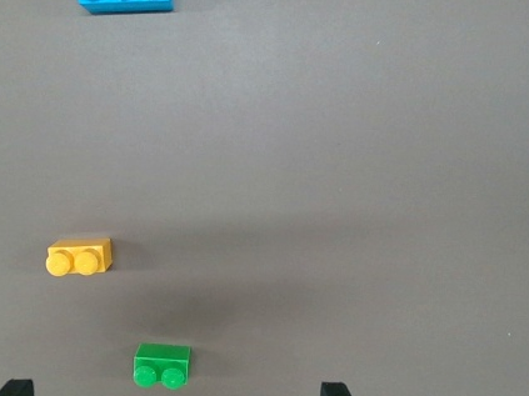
Input: To stop the green brick seen at 161,366 from being pushed sideways into the yellow brick seen at 80,259, which side of the green brick seen at 161,366 should a stopper go on, left or right, as the camera sees it?
Output: left
Input: If you kept only the pixel columns with index above width / 2, would the yellow brick seen at 80,259 still be visible?
Output: no
Input: After exchanging the two side halves of this picture, would the right half contain the green brick seen at 161,366?
Output: yes
